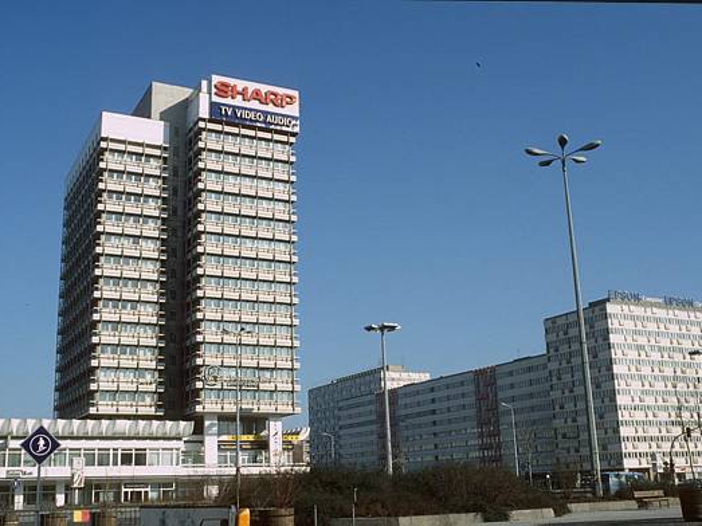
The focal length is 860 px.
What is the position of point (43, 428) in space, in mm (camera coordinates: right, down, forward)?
(-6297, 3395, 17534)

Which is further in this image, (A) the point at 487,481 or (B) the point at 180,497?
(B) the point at 180,497

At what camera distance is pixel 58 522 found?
30568 mm

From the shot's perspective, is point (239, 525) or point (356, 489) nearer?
point (239, 525)

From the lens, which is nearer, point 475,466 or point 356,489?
point 356,489

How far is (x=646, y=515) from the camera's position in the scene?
93.6 ft

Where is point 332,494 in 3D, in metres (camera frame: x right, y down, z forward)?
(-0.64, 7.89, 29.40)

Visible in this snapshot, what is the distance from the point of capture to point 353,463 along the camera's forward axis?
33417mm

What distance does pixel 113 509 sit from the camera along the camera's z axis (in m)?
35.2

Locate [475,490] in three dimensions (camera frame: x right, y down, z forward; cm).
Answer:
(466, 850, 3236)

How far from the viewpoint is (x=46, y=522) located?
3096 centimetres

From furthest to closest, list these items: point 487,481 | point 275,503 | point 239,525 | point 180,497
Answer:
point 180,497, point 487,481, point 275,503, point 239,525

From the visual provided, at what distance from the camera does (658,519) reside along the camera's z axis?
24.1 meters

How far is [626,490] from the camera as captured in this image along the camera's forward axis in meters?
42.5

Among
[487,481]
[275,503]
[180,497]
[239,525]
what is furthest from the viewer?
[180,497]

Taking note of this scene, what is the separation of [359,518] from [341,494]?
2422mm

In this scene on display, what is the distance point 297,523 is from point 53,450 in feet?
39.9

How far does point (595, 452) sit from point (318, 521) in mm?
12412

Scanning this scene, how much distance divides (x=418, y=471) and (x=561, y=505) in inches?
223

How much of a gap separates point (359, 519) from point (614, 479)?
50208mm

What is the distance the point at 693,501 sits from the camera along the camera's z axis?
21.6m

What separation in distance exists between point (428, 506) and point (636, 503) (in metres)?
12.0

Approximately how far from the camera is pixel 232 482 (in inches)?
1264
